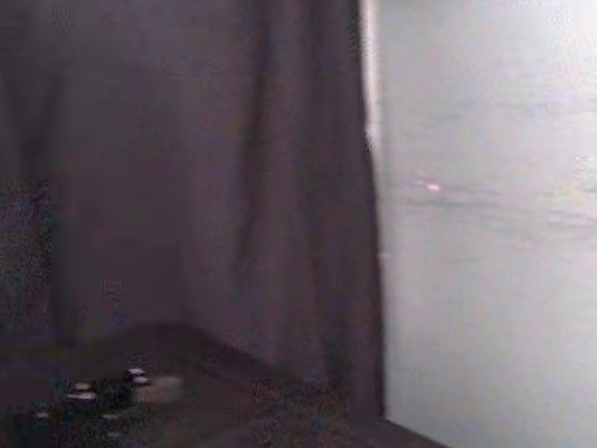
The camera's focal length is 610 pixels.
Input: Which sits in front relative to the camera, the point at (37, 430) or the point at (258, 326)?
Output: The point at (37, 430), by the look of it.
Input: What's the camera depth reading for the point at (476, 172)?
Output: Close to 822mm.
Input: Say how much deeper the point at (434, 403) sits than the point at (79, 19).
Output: Approximately 197mm.
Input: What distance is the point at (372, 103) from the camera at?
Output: Depth: 912mm.
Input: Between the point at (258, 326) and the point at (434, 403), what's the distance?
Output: Just about 296mm.
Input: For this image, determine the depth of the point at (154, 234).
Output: About 861mm from the camera.
